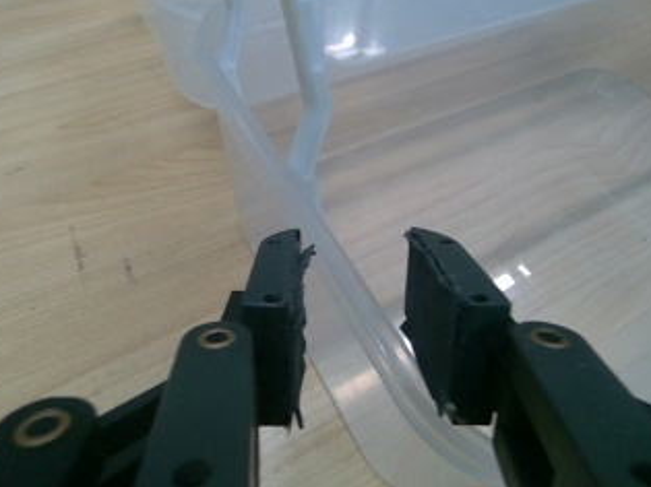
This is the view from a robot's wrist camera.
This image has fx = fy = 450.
[request] distance from camera to the spot at (36,225)? Answer in millimetres. Roughly is fine.
[reply] 228 millimetres, roughly.
[request] Range to the spot at (404,252)? Answer in millimetres. Roughly is fine.
[reply] 234 millimetres or so.
[request] Depth estimate for the spot at (577,250), please. Answer in millimetres. Roughly is fine.
[reply] 243 millimetres or so.
